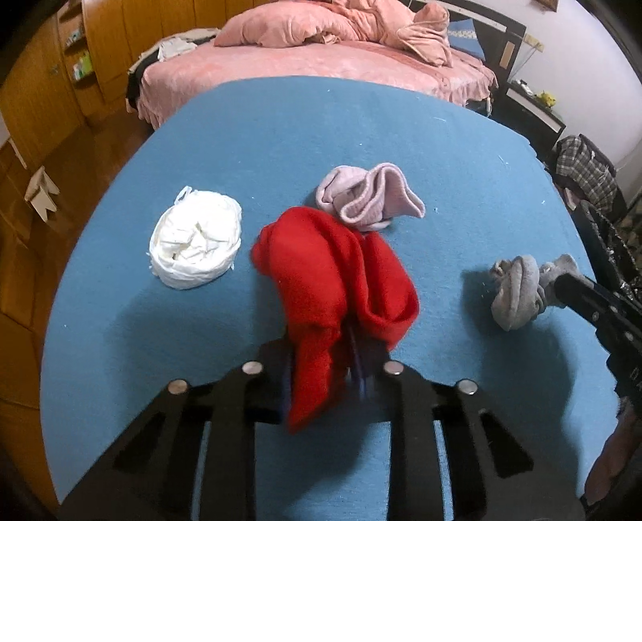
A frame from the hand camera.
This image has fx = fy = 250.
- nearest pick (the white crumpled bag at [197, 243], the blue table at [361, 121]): The white crumpled bag.
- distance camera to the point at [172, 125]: 24.0 centimeters.
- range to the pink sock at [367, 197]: 11.5 centimeters.
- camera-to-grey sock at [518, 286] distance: 10.6 centimeters.
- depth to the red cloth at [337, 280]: 10.6 centimeters.
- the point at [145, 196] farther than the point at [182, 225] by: 6.5 centimeters.
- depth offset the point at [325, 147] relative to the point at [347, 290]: 10.1 centimeters.
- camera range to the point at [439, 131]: 24.8 centimeters.
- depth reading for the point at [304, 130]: 22.3 centimeters.
